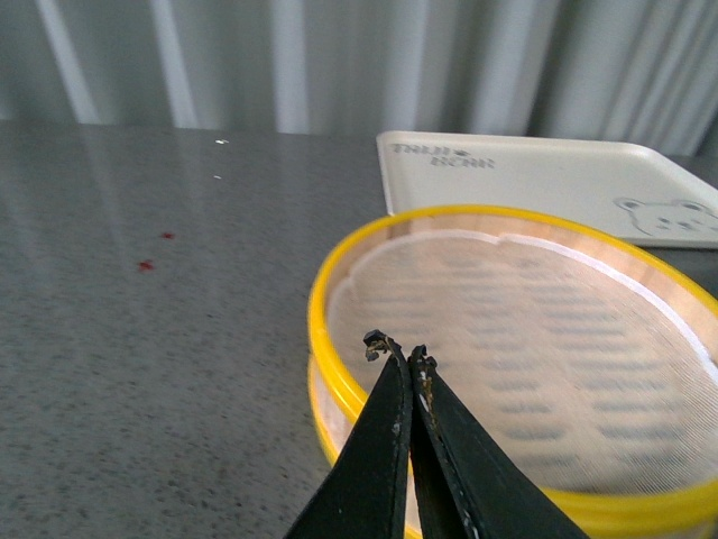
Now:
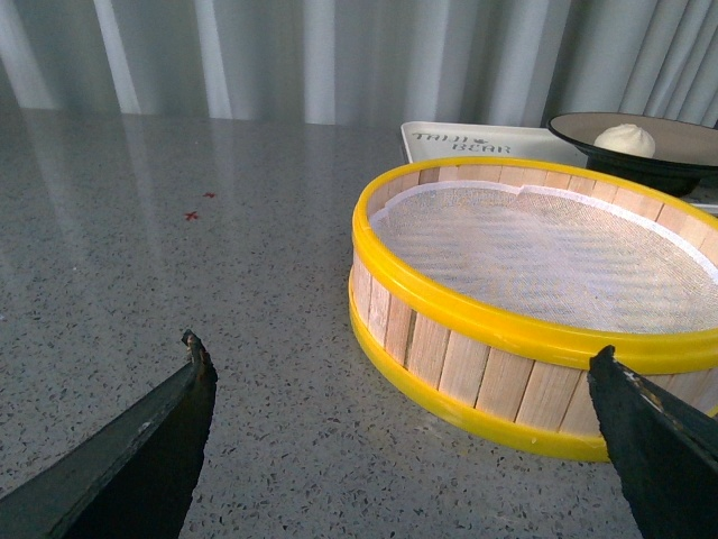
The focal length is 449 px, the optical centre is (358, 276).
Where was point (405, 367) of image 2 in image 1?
hidden
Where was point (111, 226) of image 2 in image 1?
[55, 282]
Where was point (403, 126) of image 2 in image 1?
[379, 137]
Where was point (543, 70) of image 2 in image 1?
[527, 75]
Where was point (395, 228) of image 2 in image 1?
[361, 294]
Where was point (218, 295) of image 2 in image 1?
[167, 379]
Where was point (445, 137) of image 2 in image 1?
[425, 149]
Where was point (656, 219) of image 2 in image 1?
[644, 282]
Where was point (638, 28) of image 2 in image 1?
[627, 32]
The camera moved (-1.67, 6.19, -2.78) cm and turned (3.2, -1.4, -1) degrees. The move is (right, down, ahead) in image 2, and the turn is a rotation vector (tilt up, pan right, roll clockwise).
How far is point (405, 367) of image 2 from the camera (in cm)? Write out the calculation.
In image 1: hidden, so can't triangulate
Depth by eye ≈ 22.3 cm
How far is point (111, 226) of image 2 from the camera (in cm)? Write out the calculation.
In image 1: (55, 282)
Lens distortion: small
With the camera's turn undone = (55, 282) rotated by (-3.2, 1.4, 1) degrees = (70, 302)
Disparity in y = 302 − 226 = 76 px
Pixels from centre = 302 − 276 = 26 px
Depth = (focal length × move down − pixels from centre × move ahead) / disparity = (449 × 6.19 − 26 × (-2.78)) / 76 = (2779.31 − (-72.28)) / 76 = 2851.59 / 76 = 37.5 cm
